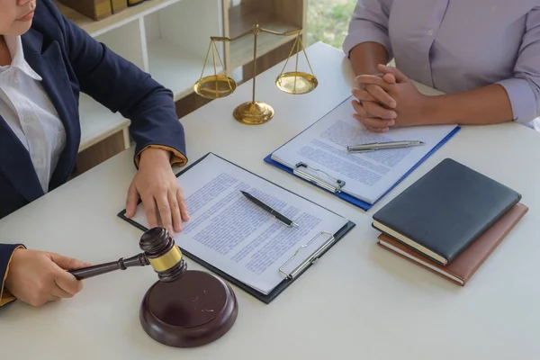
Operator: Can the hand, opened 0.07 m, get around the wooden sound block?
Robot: no
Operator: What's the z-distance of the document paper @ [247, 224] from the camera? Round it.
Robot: 1.3 m
